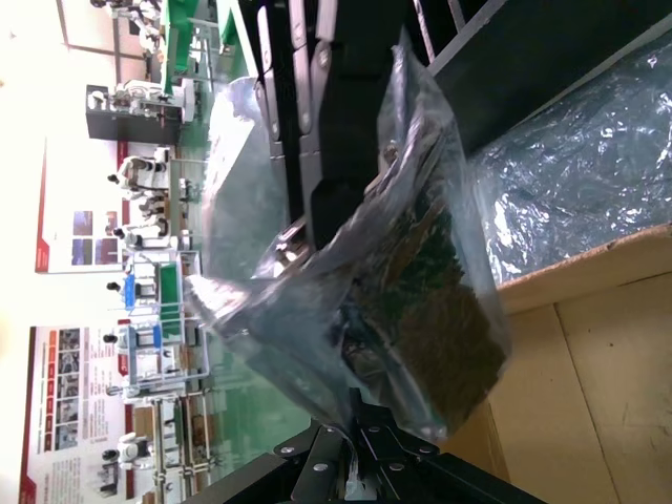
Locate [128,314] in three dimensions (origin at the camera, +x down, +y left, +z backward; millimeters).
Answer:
(993, 3150, -6311)

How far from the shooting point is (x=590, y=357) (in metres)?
0.382

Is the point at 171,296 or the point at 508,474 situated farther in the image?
the point at 171,296

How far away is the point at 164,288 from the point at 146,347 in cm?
89.8

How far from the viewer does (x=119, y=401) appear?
6264mm

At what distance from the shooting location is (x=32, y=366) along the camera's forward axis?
608.2 centimetres

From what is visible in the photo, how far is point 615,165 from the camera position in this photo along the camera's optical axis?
14.14 inches

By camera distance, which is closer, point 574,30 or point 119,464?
point 574,30

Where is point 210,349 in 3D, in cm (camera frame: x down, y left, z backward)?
(139.0, 172.1, -577.0)

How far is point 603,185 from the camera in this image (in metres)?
0.368

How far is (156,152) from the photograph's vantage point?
446.4 centimetres

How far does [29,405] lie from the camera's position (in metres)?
5.985

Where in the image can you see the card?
[425, 306]

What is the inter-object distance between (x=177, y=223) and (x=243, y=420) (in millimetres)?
2298

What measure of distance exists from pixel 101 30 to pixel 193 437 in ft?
20.716

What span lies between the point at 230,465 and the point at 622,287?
17.342ft

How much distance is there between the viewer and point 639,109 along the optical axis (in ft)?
1.123
